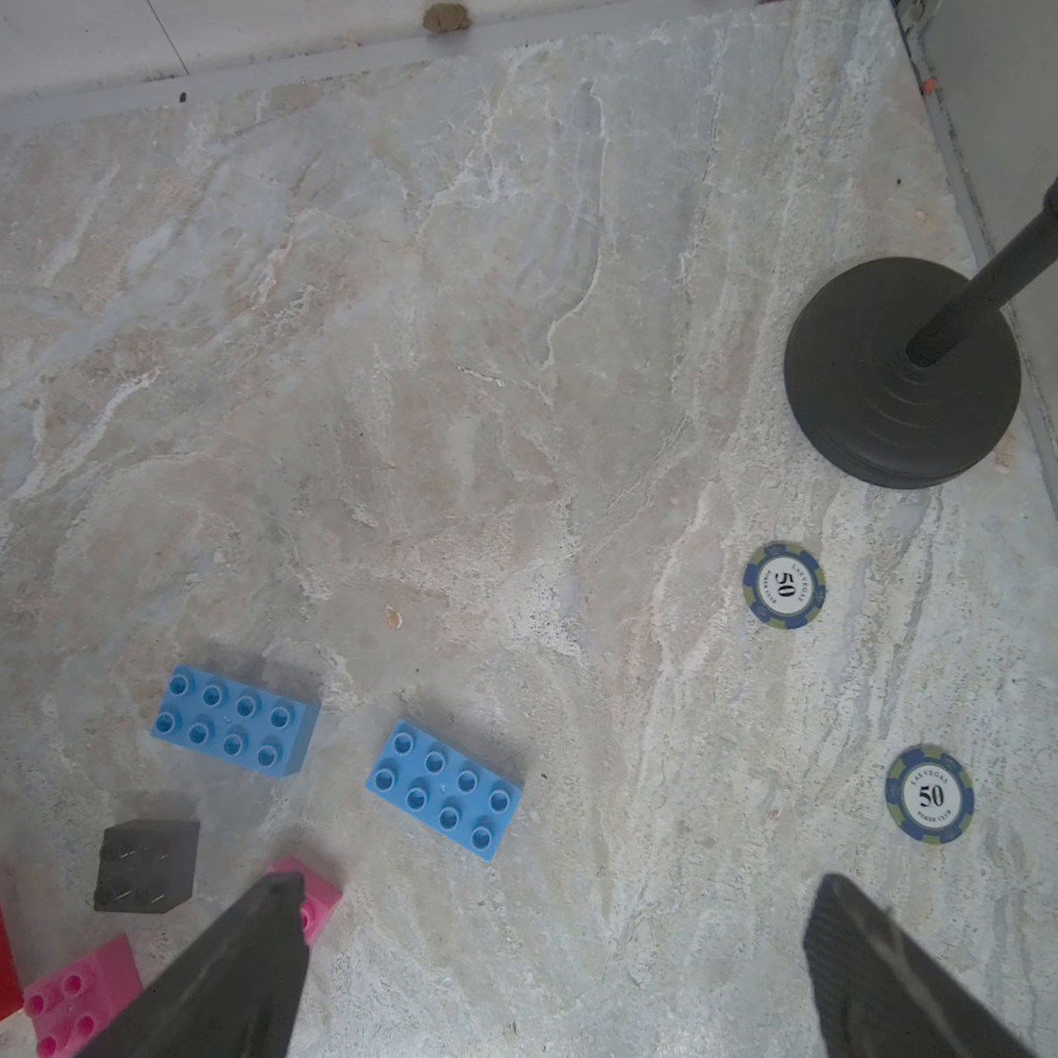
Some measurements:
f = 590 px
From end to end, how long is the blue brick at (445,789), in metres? 0.063
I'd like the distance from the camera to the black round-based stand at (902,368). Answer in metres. 0.293
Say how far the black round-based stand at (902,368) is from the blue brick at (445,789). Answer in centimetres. 28.8
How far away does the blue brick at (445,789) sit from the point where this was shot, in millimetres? 262
